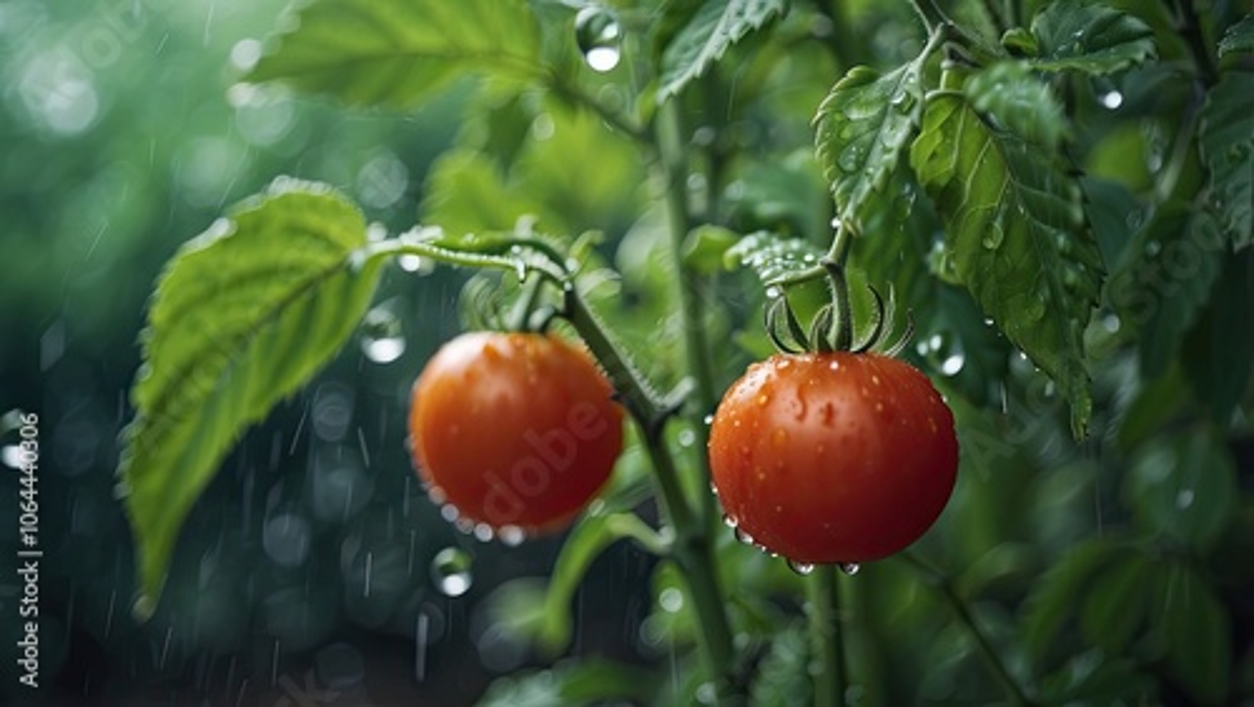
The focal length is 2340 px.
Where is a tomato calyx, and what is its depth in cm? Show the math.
Pixel: (838, 322)
Opposite edges: (766, 322), (914, 327)
Size in pixels = √((914 − 766)² + (327 − 322)²) = 148 px
Actual size ≈ 3.2 cm
Depth = focal length × actual size ÷ size in pixels = 2340 × 3.2 ÷ 148 = 50.6 cm
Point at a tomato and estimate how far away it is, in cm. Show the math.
Pixel: (833, 455)
Opposite edges: (711, 455), (956, 457)
Size in pixels = √((956 − 711)² + (457 − 455)²) = 245 px
Actual size ≈ 5.0 cm
Depth = focal length × actual size ÷ size in pixels = 2340 × 5.0 ÷ 245 = 47.8 cm
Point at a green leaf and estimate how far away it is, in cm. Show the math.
Pixel: (237, 347)
Opposite edges: (141, 607), (327, 191)
Size in pixels = √((327 − 141)² + (607 − 191)²) = 456 px
Actual size ≈ 11.1 cm
Depth = focal length × actual size ÷ size in pixels = 2340 × 11.1 ÷ 456 = 57.0 cm
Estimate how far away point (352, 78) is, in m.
0.615
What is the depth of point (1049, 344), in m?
0.457
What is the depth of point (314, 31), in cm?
60.6
